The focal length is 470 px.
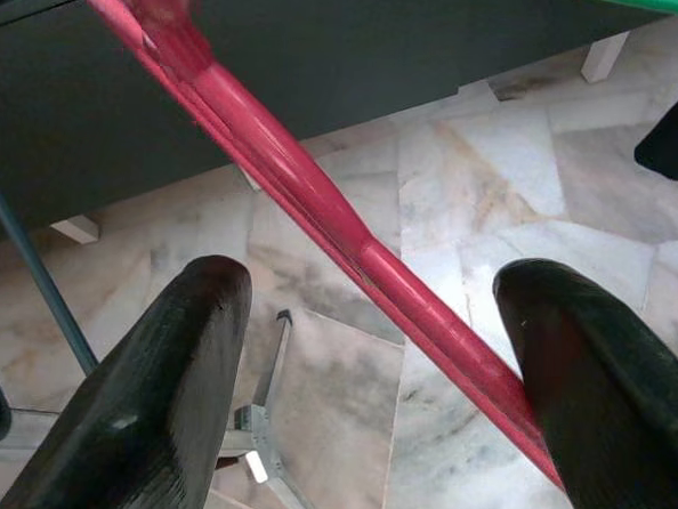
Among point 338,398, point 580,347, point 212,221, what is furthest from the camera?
point 212,221

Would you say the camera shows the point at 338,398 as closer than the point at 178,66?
No

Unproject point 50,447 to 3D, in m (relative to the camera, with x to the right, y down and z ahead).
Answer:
(-0.036, 0.024, 0.057)

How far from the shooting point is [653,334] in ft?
0.22

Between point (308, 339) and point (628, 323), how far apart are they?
2.594 feet

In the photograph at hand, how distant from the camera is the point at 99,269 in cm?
96.8

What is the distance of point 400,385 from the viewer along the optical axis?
781 millimetres

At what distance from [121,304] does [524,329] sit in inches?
38.03

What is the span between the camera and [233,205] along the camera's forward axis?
97.2cm

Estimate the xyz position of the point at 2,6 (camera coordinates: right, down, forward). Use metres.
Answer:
(-0.320, -0.237, 0.439)

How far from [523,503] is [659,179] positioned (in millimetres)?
628

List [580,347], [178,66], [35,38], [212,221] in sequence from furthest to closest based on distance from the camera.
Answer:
[212,221]
[35,38]
[178,66]
[580,347]

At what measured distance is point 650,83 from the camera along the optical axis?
91.1 centimetres

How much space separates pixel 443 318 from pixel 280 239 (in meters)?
0.85

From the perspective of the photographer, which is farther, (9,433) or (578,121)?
(578,121)

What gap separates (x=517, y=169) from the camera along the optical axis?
895mm

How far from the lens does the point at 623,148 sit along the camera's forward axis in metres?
0.87

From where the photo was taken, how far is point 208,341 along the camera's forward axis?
2.84 inches

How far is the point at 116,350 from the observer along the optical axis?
6.5 cm

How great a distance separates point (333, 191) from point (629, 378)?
0.06 metres

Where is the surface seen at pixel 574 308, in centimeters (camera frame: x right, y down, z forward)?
(3.8, 0.9, 7.4)

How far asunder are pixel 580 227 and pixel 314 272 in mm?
501

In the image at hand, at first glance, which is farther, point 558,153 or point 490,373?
point 558,153
